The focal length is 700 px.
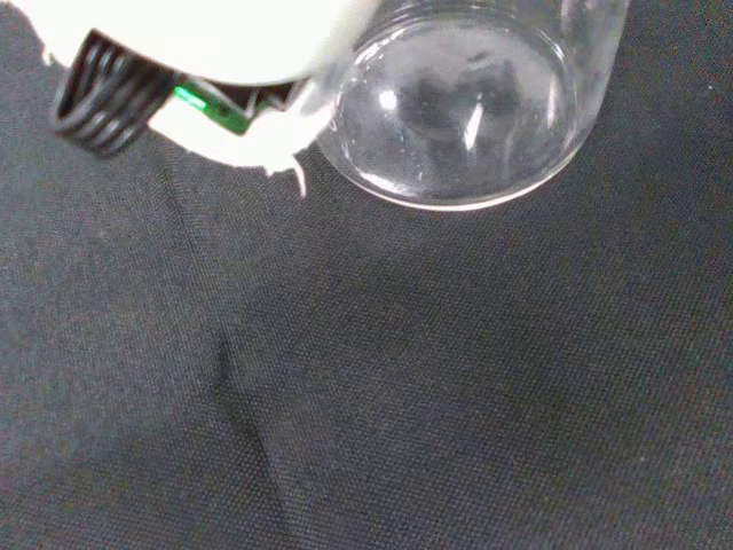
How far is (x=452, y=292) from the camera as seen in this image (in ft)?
0.463

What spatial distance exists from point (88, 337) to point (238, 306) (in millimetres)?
31

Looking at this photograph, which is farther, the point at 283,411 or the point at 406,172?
the point at 406,172

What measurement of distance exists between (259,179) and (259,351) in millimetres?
43

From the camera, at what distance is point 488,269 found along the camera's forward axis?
0.468ft

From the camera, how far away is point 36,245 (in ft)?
0.512

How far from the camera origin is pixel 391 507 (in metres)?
0.122

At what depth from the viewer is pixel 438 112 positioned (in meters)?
0.161

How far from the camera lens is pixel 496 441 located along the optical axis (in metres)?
0.126

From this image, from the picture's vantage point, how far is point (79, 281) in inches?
5.92

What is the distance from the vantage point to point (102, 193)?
0.530ft

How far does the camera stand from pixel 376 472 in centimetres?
12.5

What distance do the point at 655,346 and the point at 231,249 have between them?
3.44 inches

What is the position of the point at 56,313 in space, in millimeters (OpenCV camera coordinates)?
(-65, 8, 147)

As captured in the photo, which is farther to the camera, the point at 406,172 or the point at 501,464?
the point at 406,172

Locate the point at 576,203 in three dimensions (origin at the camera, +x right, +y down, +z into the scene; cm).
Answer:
(4.4, -1.5, 14.9)

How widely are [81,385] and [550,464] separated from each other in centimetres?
9.0

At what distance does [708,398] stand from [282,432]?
77 millimetres

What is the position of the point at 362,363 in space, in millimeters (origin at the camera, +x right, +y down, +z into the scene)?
(-1, 17, 135)

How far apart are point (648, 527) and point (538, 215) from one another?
0.064 metres
